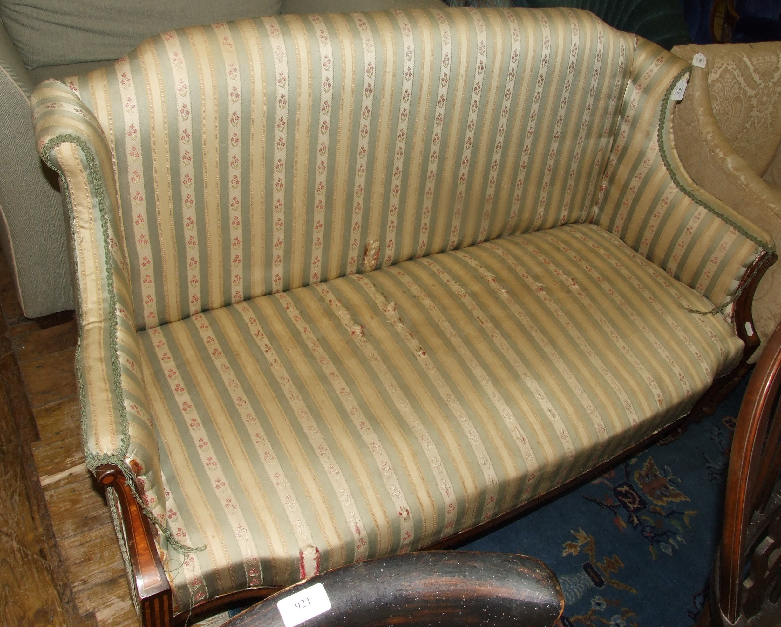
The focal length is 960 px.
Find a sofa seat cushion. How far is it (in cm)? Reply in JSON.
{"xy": [411, 398], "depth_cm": 195.6}
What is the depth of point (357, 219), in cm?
211.2
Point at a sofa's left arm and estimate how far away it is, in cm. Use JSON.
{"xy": [105, 338], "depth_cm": 170.5}
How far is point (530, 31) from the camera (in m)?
2.091
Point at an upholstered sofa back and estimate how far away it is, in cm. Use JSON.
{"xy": [347, 142], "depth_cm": 198.5}
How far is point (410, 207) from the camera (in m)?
2.167
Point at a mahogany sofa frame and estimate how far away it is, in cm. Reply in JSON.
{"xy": [161, 588], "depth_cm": 159.8}
